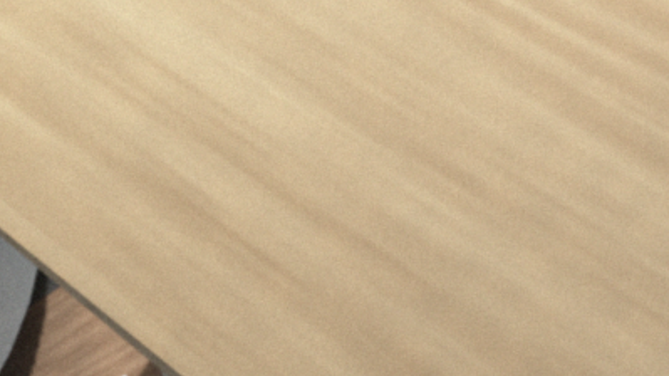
[request] Length of the straight line joining pixel [324, 203] and pixel [128, 125] (centimeters)? Number only.
[reply] 4.6
[request] Find the distance between pixel [324, 203] and the camera. Give it in centimeters. Number only.
[reply] 35.6
[request] what depth is pixel [165, 73] at
Give it in centimeters. Number only.
[reply] 38.5
[request] Depth estimate for pixel [550, 78], please. Give it in centimeters. Number only.
[reply] 34.9
[request] What depth does the camera see pixel [52, 91] at (centimeters)? Number only.
[reply] 39.5
[request] Estimate the distance from the camera to pixel [128, 219]. Give it in centimeters. Number only.
[reply] 37.3
